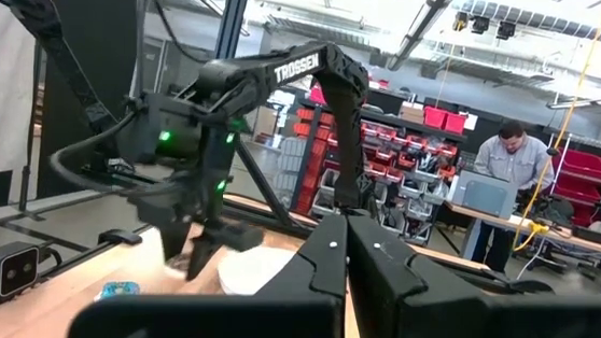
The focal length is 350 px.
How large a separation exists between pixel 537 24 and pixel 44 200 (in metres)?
4.583

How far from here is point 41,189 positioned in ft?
7.756

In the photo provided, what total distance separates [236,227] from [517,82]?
187.45 inches

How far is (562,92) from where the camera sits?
158.11 inches

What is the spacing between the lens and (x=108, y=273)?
1.540 feet

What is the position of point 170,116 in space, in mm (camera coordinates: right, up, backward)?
(-136, 55, -366)

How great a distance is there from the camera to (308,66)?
51.7 centimetres

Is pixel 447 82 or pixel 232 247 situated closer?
pixel 232 247

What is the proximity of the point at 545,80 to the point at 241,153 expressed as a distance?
4554 millimetres

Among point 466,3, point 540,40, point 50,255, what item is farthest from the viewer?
point 540,40

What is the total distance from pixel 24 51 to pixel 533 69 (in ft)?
15.659

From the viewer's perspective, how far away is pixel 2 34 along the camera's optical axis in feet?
6.223

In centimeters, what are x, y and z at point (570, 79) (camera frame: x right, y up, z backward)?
(314.6, 104.9, -389.5)

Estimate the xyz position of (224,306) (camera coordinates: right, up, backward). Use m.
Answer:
(-0.008, -0.014, -0.035)

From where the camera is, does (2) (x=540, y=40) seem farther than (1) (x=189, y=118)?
Yes

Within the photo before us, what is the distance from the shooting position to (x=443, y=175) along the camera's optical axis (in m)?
2.136

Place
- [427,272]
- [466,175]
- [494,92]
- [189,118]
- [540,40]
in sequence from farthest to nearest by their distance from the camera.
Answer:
1. [494,92]
2. [540,40]
3. [466,175]
4. [189,118]
5. [427,272]

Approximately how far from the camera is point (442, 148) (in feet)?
6.994

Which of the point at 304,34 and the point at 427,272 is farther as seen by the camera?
the point at 304,34

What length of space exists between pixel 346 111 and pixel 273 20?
4342 mm

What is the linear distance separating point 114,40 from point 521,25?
12.627 feet

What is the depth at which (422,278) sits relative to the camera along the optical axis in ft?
0.208

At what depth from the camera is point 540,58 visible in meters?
3.802
